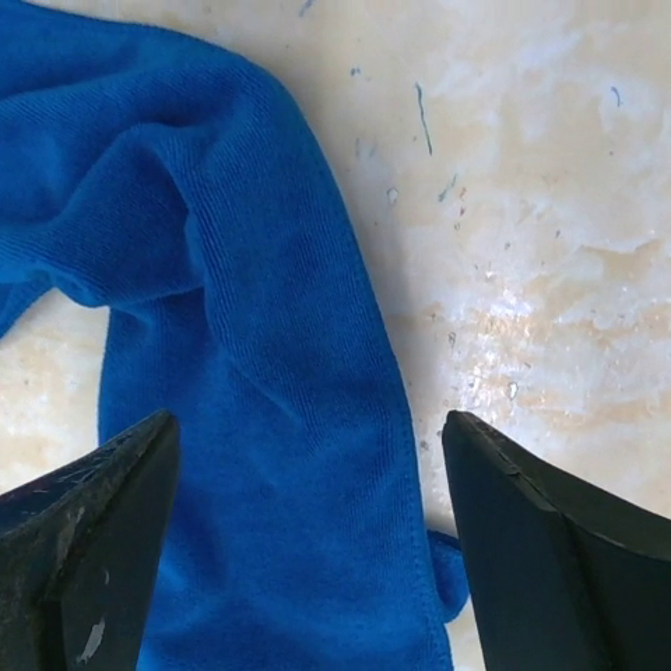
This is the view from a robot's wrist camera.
In which direction and by how much should the end effector translate sideways to align with the blue towel seen at x=2, y=150? Answer in centimeters.
Answer: left by 11.1 centimeters
What forward advance puts the fingertips level with the blue towel seen at x=2, y=150? Answer in centimeters.
Answer: 10.6 centimeters
